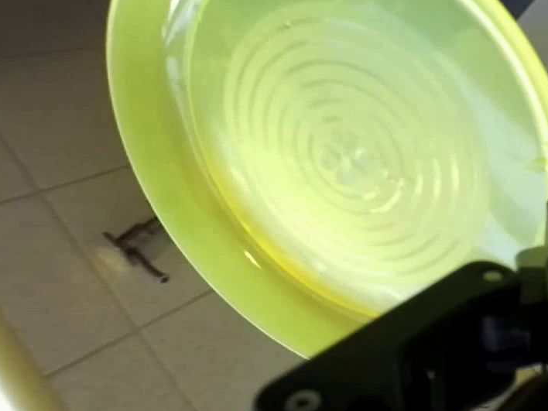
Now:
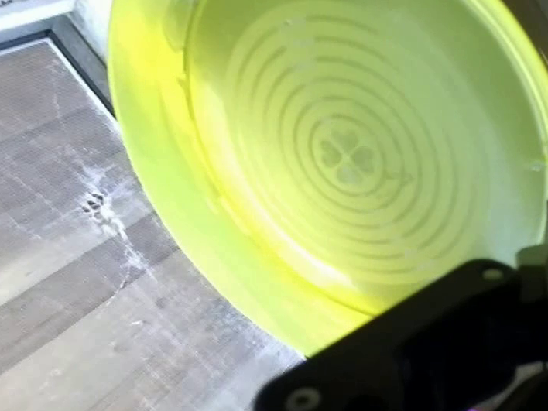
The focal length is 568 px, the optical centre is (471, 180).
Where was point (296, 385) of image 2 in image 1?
on the gripper
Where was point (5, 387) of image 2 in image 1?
out of view
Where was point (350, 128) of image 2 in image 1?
moved
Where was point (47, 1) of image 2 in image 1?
out of view
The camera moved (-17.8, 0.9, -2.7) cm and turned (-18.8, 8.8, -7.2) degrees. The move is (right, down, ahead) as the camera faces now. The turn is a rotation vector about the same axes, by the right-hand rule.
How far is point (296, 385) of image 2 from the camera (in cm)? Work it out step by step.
In image 1: it moves with the camera, so can't triangulate
Depth ≈ 8.9 cm
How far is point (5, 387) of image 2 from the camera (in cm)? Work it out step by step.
In image 1: out of view, so can't triangulate
Depth ≈ 33.3 cm
